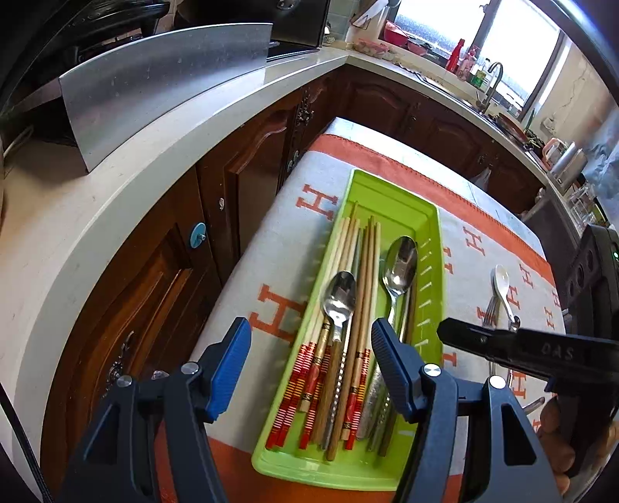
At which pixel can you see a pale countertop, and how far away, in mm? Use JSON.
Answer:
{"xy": [127, 162], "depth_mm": 131}

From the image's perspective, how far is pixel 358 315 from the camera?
0.207 metres

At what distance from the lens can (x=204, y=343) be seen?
17.4 cm

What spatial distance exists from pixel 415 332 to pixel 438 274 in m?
0.061

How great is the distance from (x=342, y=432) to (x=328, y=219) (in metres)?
0.218

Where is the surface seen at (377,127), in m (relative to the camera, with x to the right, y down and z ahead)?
(0.293, -0.568, 0.862)

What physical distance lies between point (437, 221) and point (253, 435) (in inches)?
11.18

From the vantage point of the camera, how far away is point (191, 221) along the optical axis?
27.3cm

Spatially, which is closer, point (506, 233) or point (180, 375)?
point (180, 375)

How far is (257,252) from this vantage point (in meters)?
0.228

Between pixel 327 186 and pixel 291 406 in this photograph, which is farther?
pixel 327 186

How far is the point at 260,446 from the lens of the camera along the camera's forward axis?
0.353ft

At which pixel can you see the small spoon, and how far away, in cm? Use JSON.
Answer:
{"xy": [340, 296], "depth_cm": 20.4}

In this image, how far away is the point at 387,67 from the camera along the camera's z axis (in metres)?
0.657

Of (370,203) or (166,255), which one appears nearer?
(166,255)

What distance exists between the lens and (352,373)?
0.585 feet

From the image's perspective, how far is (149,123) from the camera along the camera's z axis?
0.160 metres

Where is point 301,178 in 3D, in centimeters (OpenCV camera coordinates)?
(-0.9, -10.9, 29.9)

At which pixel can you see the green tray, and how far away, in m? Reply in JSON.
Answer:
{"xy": [433, 216], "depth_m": 0.260}

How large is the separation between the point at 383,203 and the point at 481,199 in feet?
1.116

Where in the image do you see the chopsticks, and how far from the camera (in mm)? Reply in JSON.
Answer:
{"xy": [361, 278], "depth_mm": 228}
